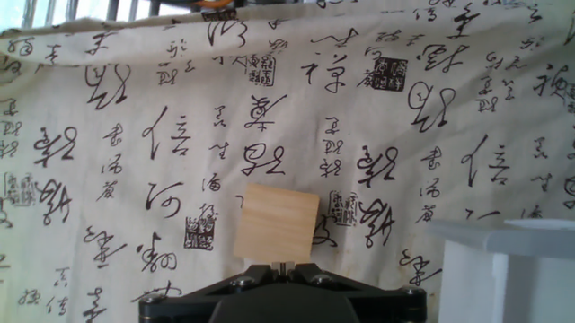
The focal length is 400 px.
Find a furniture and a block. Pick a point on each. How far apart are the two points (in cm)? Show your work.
Furniture: at (508, 264), depth ~ 19.1 cm
Block: at (276, 223), depth ~ 32.1 cm
Difference in the image plane ~ 11.3 cm
Depth difference = 32.1 - 19.1 = 13.0 cm
Distance = sqrt(difference in the image plane**2 + depth difference**2) = sqrt(11.3**2 + 13.0**2) = 17.2 cm
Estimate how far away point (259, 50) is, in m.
0.348
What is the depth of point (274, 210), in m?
0.322
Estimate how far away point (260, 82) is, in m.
0.385
